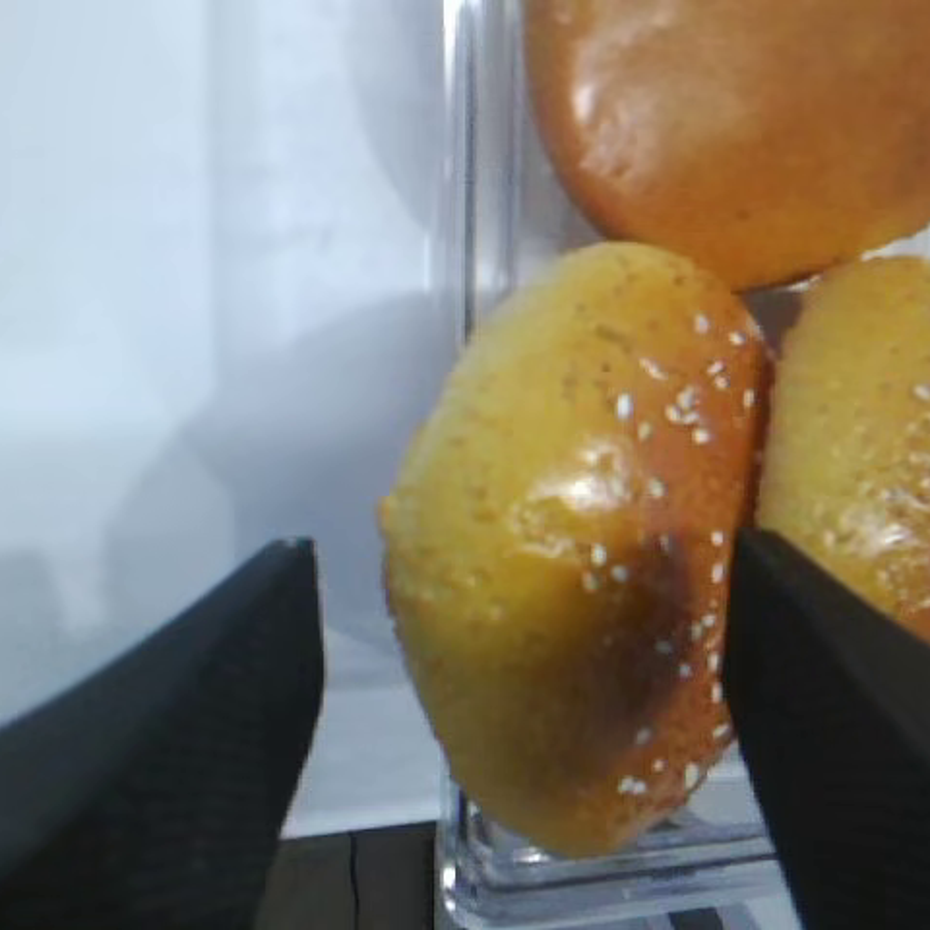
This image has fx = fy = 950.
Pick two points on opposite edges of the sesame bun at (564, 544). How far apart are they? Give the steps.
Physical size ≈ 8.6 cm
Edge pixels: (533, 844), (595, 246)
Apparent size = √((595 − 533)² + (844 − 246)²) = 601 px
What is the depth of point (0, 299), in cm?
16.8
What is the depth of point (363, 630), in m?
0.191
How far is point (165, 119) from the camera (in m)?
0.167
